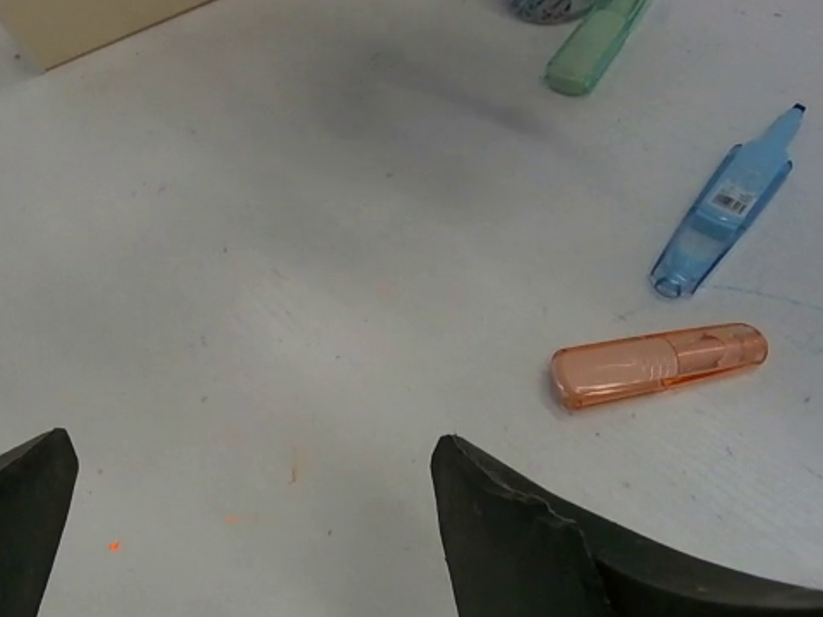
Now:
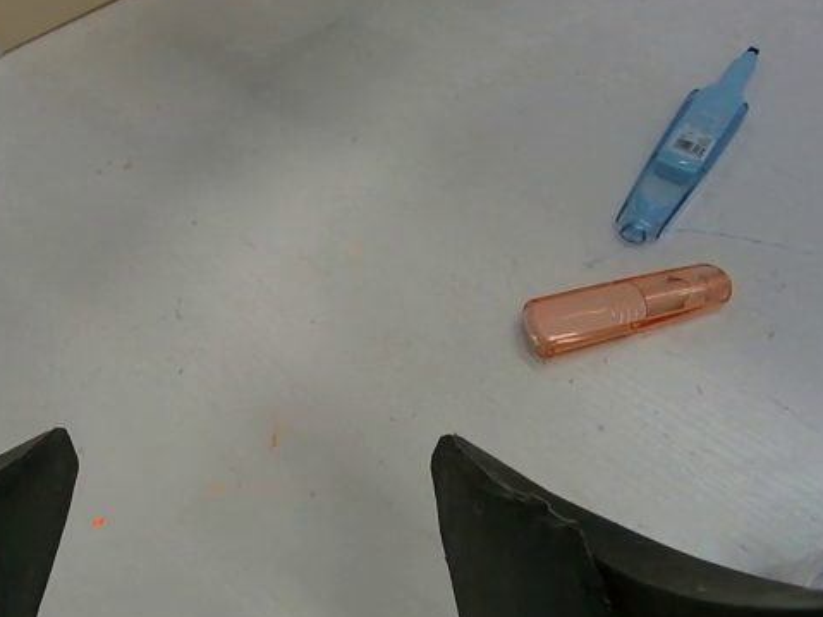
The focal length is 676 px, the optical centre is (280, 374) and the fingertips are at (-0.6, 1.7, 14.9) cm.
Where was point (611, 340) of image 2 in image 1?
[640, 396]
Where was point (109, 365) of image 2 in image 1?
[132, 388]
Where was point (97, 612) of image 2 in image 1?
out of view
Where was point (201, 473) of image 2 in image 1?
[219, 503]
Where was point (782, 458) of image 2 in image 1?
[813, 528]
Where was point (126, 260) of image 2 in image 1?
[155, 283]
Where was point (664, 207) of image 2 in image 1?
[700, 262]
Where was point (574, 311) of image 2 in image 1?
[604, 364]
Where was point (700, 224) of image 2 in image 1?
[737, 282]
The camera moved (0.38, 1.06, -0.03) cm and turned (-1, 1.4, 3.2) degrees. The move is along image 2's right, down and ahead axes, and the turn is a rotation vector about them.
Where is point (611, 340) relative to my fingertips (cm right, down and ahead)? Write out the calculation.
Same point in image 1: (640, 396)
Lens distortion: small
With the camera's turn undone = (640, 396) rotated by (1, -1.4, -3.2) degrees = (619, 365)
Shift in y = 365 − 340 = 25 px
Pixels from centre = 365 − 374 = -9 px
Depth = (focal length × move down − pixels from centre × move ahead) / shift = (676 × 1.06 − (-9) × (-0.03)) / 25 = (716.56 − 0.27) / 25 = 716.29 / 25 = 28.7 cm
Right of the camera ≈ 14.2 cm
Down from the camera ≈ -1.4 cm
Offset = (right, down, depth) − fingertips = (14.2, -1.4, 28.7) − (-0.6, 1.7, 14.9) = (14.8, -3.1, 13.8) cm
If I closed now, would that point be between the fingertips? no
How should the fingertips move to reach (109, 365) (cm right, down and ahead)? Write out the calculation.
Same point in image 1: (132, 388)
Lens distortion: small
With the camera's turn undone = (132, 388) rotated by (1, -1.4, -3.2) degrees = (115, 385)
Shift in y = 385 − 365 = 20 px
Pixels from centre = 385 − 374 = 11 px
Depth = (focal length × move down − pixels from centre × move ahead) / shift = (676 × 1.06 − 11 × (-0.03)) / 20 = (716.56 − (-0.33)) / 20 = 716.89 / 20 = 35.8 cm
Right of the camera = (x − centre x) × depth / focal length = (109 − 280) × 35.8 / 676 = -9.1 cm
Down from the camera = (y − centre y) × depth / focal length = (365 − 374) × 35.8 / 676 = -0.5 cm
Offset = (right, down, depth) − fingertips = (-9.1, -0.5, 35.8) − (-0.6, 1.7, 14.9) = (-8.5, -2.2, 20.9) cm
If I closed now, would that point be between the fingertips? no
